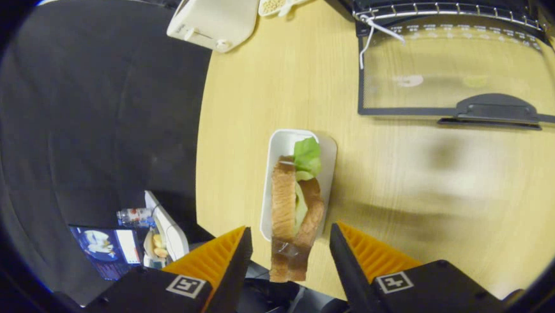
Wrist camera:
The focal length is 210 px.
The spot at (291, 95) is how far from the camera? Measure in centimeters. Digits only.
28.8
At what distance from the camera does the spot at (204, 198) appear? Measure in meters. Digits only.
0.438
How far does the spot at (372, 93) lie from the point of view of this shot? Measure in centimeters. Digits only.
21.2
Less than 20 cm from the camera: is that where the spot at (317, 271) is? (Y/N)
N
